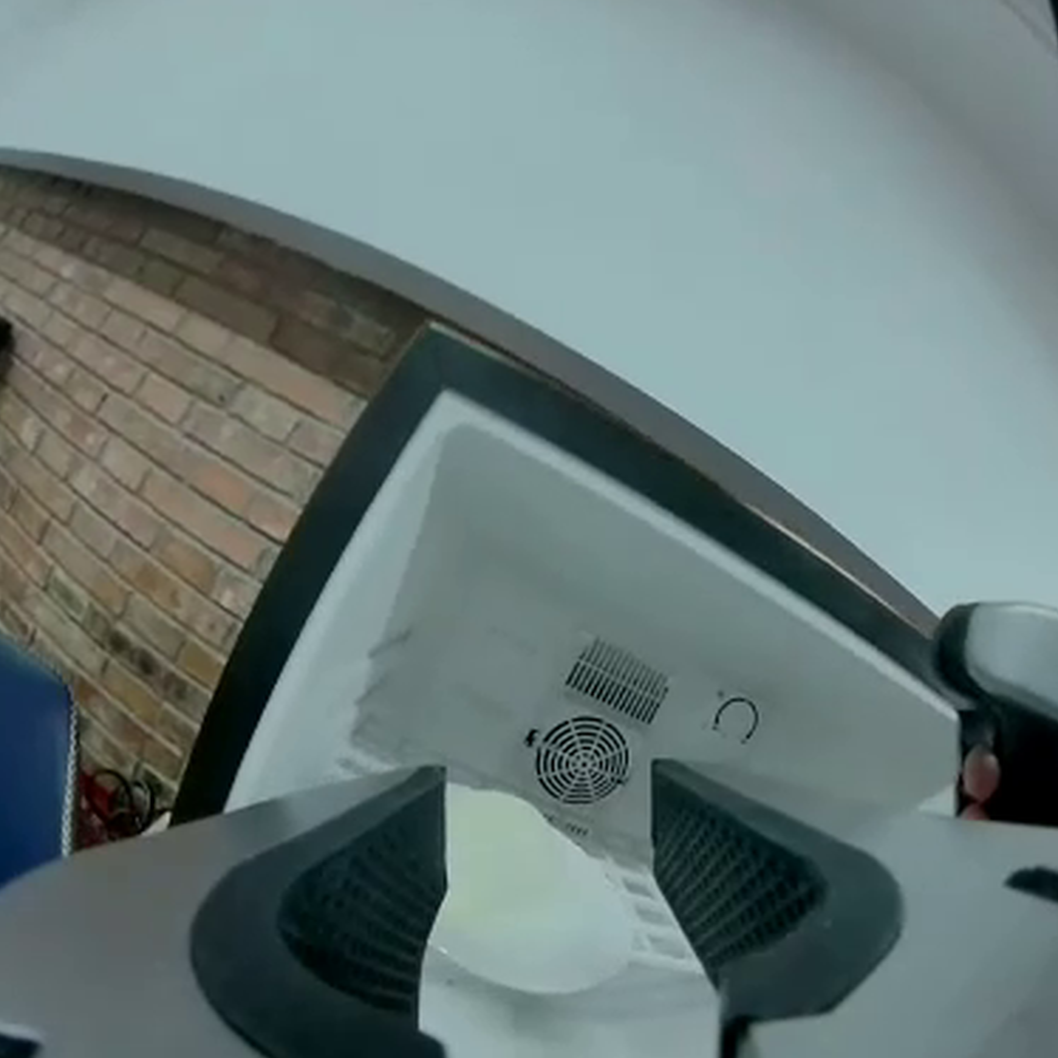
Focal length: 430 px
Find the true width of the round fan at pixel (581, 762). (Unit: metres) roughly 0.080 metres
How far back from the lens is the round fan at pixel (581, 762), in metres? I'd say 0.341 metres.
